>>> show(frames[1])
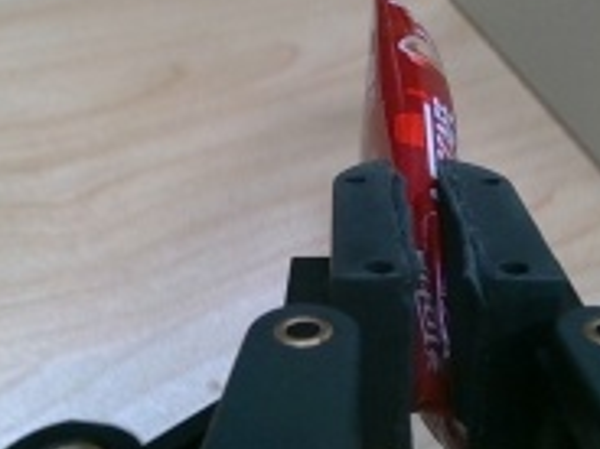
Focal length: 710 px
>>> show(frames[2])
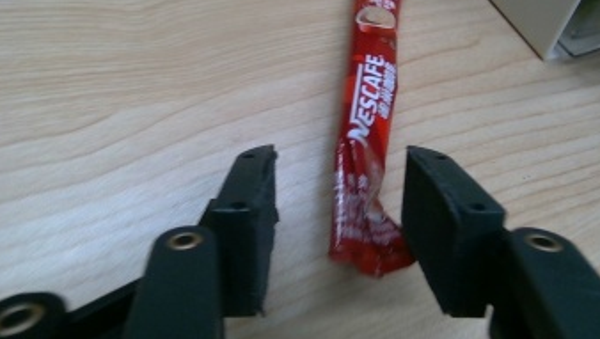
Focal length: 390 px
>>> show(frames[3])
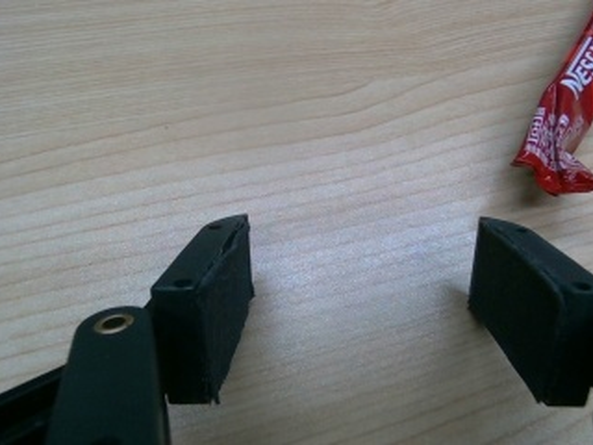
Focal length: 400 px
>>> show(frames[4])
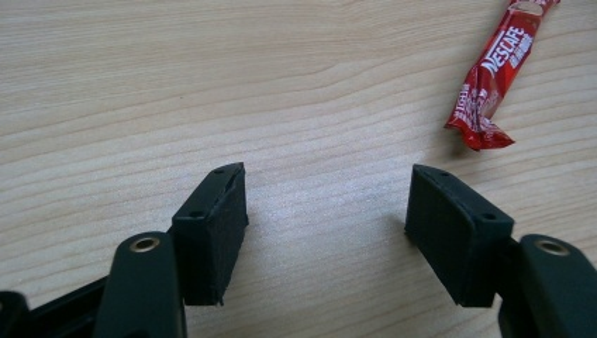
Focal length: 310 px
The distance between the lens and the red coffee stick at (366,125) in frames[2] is 0.13 meters.
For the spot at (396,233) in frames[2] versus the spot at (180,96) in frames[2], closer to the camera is the spot at (396,233) in frames[2].
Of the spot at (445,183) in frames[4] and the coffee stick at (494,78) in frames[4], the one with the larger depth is the coffee stick at (494,78) in frames[4].
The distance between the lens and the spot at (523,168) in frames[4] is 0.12 meters.
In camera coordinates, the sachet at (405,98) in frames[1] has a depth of 0.13 meters.
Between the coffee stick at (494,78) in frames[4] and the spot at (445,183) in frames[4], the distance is 0.08 meters.
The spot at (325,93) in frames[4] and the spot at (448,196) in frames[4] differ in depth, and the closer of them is the spot at (448,196) in frames[4].
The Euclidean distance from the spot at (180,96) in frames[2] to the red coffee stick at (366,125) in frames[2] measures 0.06 meters.
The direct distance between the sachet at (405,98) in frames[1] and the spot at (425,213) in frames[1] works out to 0.03 meters.
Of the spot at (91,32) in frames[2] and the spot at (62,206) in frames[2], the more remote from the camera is the spot at (91,32) in frames[2].
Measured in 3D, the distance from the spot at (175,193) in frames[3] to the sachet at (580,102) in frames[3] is 0.13 meters.
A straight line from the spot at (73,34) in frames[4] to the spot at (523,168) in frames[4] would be 0.22 meters long.
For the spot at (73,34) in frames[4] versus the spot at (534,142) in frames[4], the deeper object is the spot at (73,34) in frames[4].
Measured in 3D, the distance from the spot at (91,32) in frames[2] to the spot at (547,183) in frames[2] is 0.18 meters.
